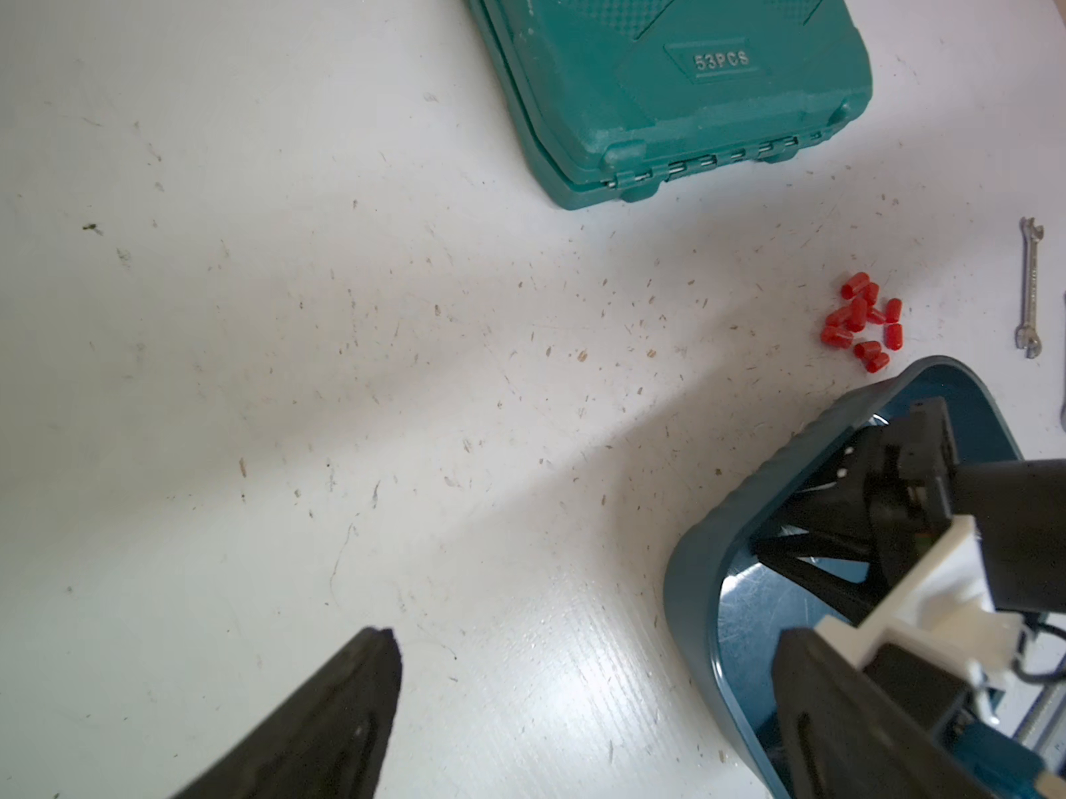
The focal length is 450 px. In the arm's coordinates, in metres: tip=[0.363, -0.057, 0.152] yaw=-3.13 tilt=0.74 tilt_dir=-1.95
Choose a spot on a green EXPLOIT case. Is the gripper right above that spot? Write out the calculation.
Green EXPLOIT case: at (650, 90)
Spot straight below the gripper: (497, 562)
Gap right in the picture ≈ 0.062 m
Gap up in the picture ≈ 0.220 m
Picture right, in the arm's axes = (cos(yaw), sin(yaw)) = (cos(-3.13), sin(-3.13)) = (-1.000, -0.012)
Picture up, in the arm's axes = (-sin(yaw), cos(yaw)) = (0.012, -1.000)
Move = gap right × picture right + gap up × picture up = 0.062 × (-1.000, -0.012) + 0.220 × (0.012, -1.000) = (-0.059, -0.221) m
Target = tip + move = (0.363, -0.057) + (-0.059, -0.221) = (0.304, -0.278) m
Length of the move = √((-0.059)² + (-0.221)²) = 0.229 m
Lined up (within 0.02 m)? 0.229 ≥ 0.02, so no
